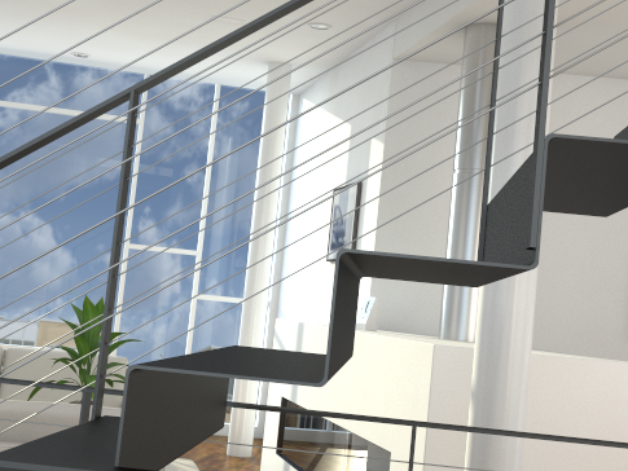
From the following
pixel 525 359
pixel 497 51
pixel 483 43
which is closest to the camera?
pixel 497 51

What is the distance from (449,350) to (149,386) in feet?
7.28

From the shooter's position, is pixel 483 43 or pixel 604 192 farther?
pixel 483 43

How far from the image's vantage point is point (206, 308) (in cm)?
797

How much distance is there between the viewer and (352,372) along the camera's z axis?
4.61m

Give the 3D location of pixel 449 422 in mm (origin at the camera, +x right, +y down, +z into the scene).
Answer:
(431, 591, 3662)

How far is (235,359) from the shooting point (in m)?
1.80

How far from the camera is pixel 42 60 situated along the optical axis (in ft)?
25.6

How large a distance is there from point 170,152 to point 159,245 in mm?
649

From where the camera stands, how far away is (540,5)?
9.91 feet

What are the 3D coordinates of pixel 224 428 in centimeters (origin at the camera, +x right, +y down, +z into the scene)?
(-61, 131, 790)

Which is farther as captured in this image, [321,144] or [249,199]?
[249,199]

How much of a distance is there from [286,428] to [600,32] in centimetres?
248

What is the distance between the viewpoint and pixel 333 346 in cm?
148

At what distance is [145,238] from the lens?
7896mm

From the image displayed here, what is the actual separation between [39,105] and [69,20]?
4.60 feet

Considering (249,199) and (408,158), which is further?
(249,199)

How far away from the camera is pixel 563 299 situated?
5.60 m

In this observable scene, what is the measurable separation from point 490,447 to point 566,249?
282 cm

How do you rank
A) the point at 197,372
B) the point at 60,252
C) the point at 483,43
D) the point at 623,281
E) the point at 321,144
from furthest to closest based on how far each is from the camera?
the point at 60,252 > the point at 321,144 > the point at 623,281 > the point at 483,43 > the point at 197,372

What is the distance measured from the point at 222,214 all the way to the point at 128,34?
173cm

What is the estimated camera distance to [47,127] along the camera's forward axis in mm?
7783

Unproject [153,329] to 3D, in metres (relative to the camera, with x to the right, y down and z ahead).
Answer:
(-1.09, 0.64, 7.89)
